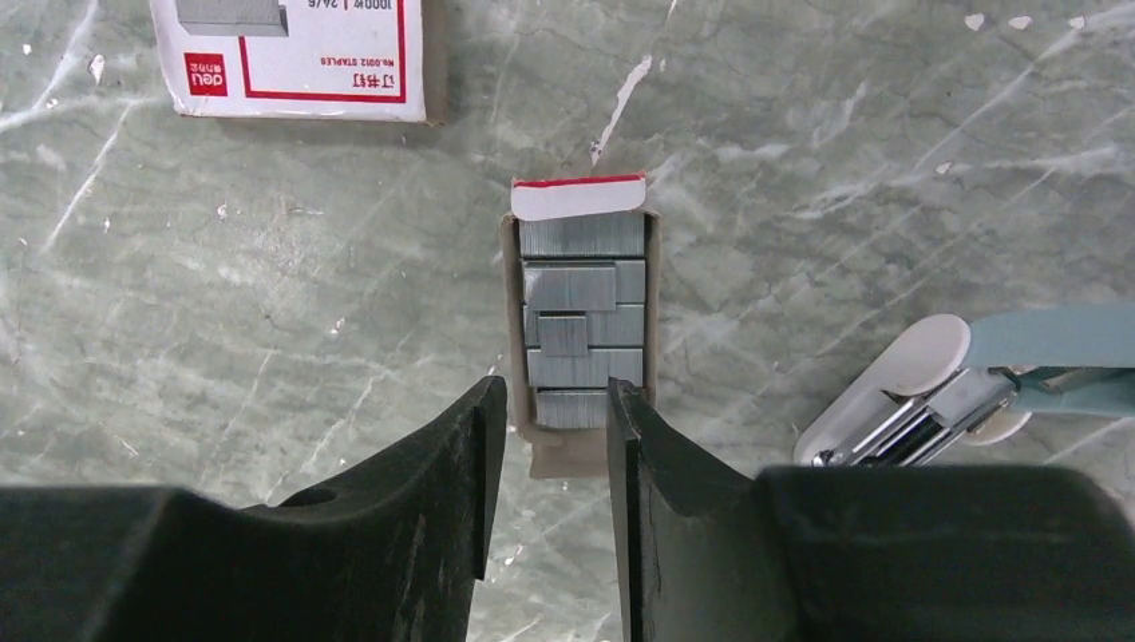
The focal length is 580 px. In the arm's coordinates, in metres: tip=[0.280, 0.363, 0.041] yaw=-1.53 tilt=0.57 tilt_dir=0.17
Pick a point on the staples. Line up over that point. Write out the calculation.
Staples: pixel (584, 321)
Where the gripper would land: (566, 356)
Error right in the picture ≈ 0.005 m
Error up in the picture ≈ 0.012 m
Picture right, in the arm's axes = (cos(yaw), sin(yaw)) = (cos(-1.53), sin(-1.53)) = (0.041, -0.999)
Picture up, in the arm's axes = (-sin(yaw), cos(yaw)) = (0.999, 0.041)
Move = error right × picture right + error up × picture up = 0.005 × (0.041, -0.999) + 0.012 × (0.999, 0.041) = (0.012, -0.005) m
Goal = tip + move = (0.280, 0.363) + (0.012, -0.005) = (0.292, 0.358) m
Distance to move = √(0.012² + (-0.005)²) = 0.013 m
Lined up already (within 0.02 m)? 0.013 < 0.02, so yes
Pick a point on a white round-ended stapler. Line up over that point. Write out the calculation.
White round-ended stapler: pixel (924, 355)
Where the gripper would land: (566, 356)
Error right in the picture ≈ 0.097 m
Error up in the picture ≈ 0.006 m
Picture right, in the arm's axes = (cos(yaw), sin(yaw)) = (cos(-1.53), sin(-1.53)) = (0.041, -0.999)
Picture up, in the arm's axes = (-sin(yaw), cos(yaw)) = (0.999, 0.041)
Move = error right × picture right + error up × picture up = 0.097 × (0.041, -0.999) + 0.006 × (0.999, 0.041) = (0.010, -0.097) m
Goal = tip + move = (0.280, 0.363) + (0.010, -0.097) = (0.290, 0.266) m
Distance to move = √(0.010² + (-0.097)²) = 0.098 m
Lined up already (within 0.02 m)? 0.098 ≥ 0.02, so no
